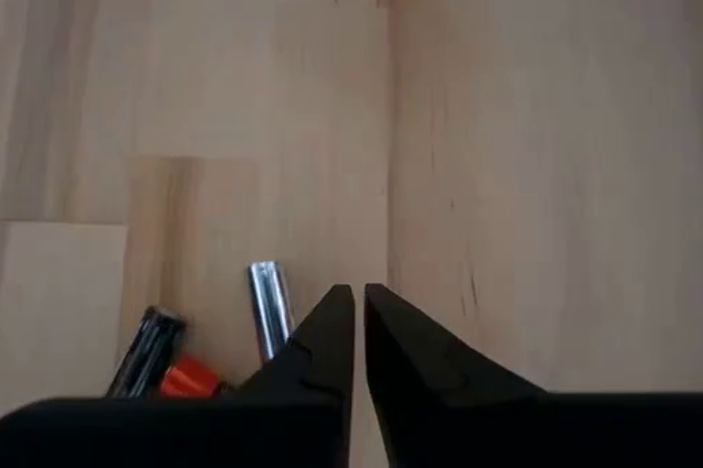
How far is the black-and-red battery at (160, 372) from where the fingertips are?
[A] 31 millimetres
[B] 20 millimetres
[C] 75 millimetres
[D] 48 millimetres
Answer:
C
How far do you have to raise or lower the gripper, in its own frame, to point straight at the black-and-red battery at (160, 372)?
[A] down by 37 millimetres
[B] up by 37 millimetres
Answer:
A
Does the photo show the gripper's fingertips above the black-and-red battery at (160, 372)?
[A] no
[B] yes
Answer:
B
